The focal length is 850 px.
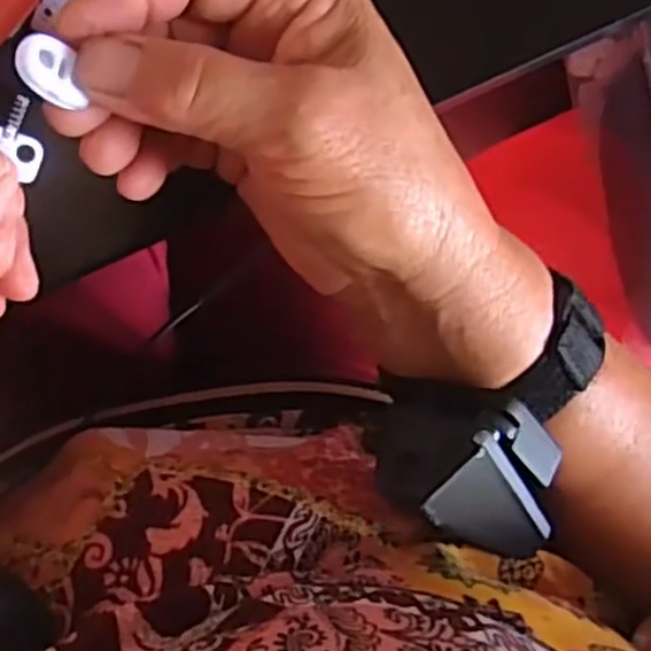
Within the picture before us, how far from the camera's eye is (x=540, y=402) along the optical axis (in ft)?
0.860

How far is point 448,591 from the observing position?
0.768 feet

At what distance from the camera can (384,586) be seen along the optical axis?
0.239 m

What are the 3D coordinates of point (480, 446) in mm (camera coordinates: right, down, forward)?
(42, 33, 238)

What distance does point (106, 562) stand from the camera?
274 millimetres

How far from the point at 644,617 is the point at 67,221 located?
0.786 ft

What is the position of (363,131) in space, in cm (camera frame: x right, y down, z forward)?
(0.9, -4.9, 21.3)

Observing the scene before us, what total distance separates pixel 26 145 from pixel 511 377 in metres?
0.152

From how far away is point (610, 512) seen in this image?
11.38 inches

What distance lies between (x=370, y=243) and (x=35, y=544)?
160 mm

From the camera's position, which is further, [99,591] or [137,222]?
[137,222]

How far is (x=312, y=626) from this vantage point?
0.743 feet

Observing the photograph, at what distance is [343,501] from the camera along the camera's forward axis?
0.289 metres

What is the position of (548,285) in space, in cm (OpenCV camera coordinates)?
(6.6, -1.2, 25.9)

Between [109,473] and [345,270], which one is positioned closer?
[345,270]

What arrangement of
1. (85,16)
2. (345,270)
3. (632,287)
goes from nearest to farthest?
1. (85,16)
2. (345,270)
3. (632,287)

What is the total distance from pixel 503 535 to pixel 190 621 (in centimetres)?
10.0

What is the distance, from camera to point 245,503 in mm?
284

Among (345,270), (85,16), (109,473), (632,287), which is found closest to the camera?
(85,16)

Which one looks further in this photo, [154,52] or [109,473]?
[109,473]

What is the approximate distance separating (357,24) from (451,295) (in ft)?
0.257

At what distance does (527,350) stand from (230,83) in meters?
0.117

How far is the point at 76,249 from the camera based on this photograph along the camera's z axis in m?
0.290
